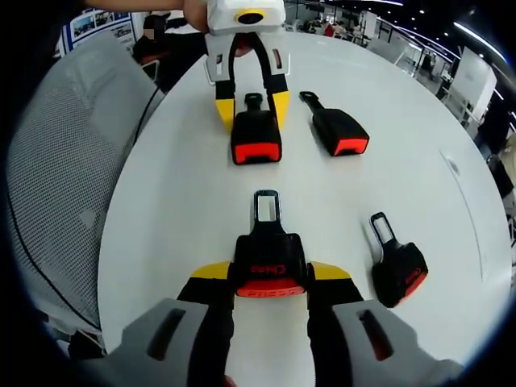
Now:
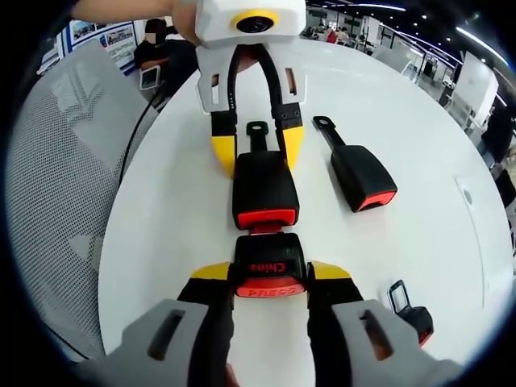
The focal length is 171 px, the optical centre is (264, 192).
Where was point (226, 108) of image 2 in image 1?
[228, 78]
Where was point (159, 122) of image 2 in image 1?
[166, 102]
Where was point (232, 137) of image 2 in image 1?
[232, 100]
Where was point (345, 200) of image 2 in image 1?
[324, 148]
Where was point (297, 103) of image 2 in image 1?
[282, 74]
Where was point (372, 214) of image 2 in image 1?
[349, 159]
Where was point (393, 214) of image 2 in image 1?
[369, 162]
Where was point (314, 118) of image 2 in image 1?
[301, 93]
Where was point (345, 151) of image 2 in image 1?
[323, 112]
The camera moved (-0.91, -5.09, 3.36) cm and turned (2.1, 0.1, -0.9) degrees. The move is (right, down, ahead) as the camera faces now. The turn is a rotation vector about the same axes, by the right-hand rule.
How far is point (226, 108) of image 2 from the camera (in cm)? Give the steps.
Match in image 1: (228, 78)
Lens distortion: too large to triangulate
Depth by eye ≈ 13.0 cm
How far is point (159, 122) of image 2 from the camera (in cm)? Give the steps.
Match in image 1: (166, 102)
Lens distortion: too large to triangulate
Depth by eye ≈ 24.3 cm
